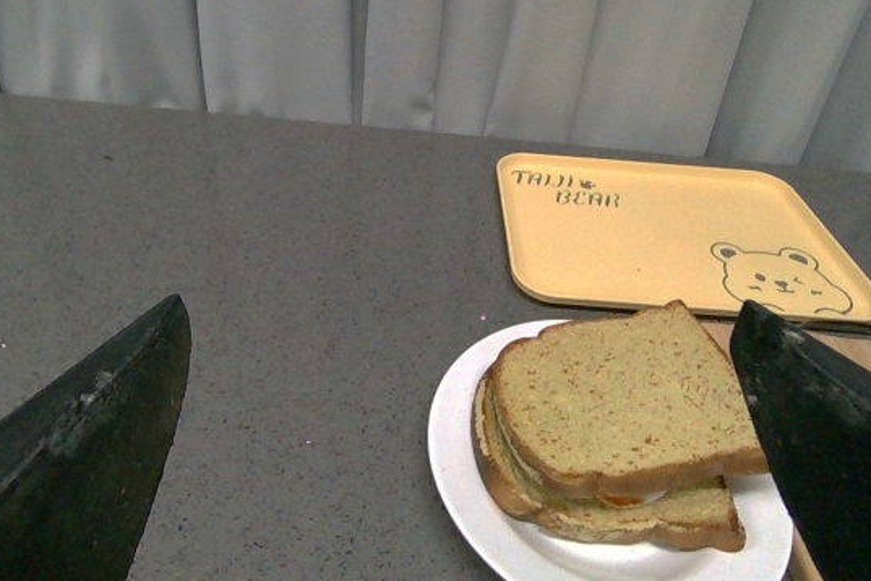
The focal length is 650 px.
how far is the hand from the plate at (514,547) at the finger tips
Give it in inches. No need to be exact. 11 inches
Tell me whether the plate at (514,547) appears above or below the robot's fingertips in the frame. below
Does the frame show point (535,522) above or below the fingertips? below
